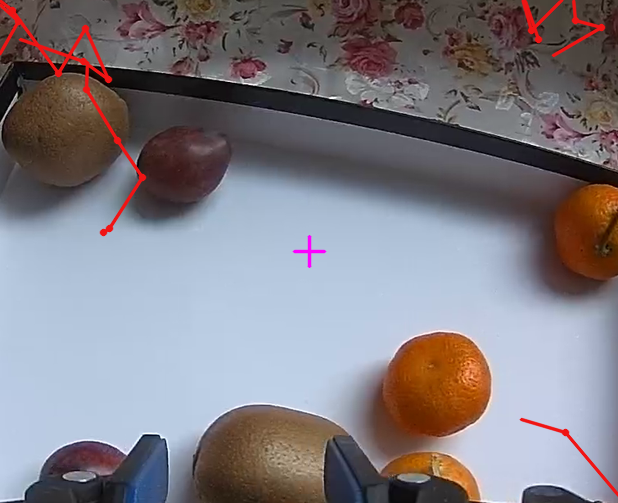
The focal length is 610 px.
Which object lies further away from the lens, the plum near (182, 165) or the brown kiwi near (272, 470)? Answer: The plum
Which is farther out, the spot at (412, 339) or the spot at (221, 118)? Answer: The spot at (221, 118)
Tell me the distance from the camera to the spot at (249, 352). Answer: ~245 millimetres
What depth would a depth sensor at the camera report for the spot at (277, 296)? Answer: ~256 millimetres
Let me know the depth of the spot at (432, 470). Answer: ~196 millimetres
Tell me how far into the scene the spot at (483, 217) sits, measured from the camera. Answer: ~279 millimetres
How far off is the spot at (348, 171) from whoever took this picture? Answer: ~283 millimetres
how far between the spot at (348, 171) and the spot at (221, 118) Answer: ~63 millimetres
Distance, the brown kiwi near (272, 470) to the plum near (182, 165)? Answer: ~135 millimetres
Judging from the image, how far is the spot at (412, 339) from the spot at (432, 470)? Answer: ~53 millimetres
